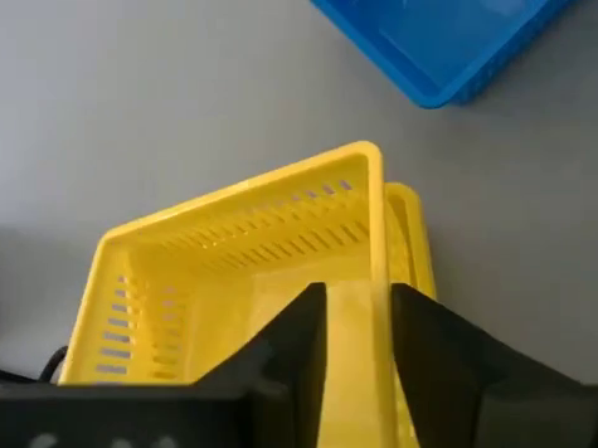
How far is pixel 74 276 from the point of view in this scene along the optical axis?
0.355 m

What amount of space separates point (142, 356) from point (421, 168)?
6.56 inches

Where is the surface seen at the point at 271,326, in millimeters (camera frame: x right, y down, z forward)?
(-5, 20, 78)

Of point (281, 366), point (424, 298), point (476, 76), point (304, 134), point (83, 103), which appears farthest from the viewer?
point (83, 103)

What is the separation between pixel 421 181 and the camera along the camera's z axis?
22.1cm

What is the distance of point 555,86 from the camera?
19.0cm

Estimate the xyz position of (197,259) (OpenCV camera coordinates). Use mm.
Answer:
(-47, 17, 192)

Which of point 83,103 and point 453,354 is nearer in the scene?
point 453,354

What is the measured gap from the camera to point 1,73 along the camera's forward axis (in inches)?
15.76

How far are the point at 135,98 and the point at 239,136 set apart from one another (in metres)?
0.104

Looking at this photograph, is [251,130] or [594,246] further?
[251,130]

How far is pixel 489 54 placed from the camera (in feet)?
0.516

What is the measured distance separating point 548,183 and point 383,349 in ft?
0.488

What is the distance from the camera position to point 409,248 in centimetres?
15.3

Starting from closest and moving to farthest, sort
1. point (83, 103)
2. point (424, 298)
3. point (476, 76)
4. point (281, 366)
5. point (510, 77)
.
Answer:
point (281, 366) < point (424, 298) < point (476, 76) < point (510, 77) < point (83, 103)

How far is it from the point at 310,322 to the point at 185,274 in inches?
5.36

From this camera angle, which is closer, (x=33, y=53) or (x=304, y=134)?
(x=304, y=134)

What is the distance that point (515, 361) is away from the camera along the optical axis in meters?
0.062

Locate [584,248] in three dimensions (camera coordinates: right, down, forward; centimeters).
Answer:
(13.6, 1.2, 18.6)

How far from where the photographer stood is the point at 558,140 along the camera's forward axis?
0.624 ft

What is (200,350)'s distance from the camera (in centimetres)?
19.4

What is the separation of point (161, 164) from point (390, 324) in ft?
0.826

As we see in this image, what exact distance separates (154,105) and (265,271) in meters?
0.186
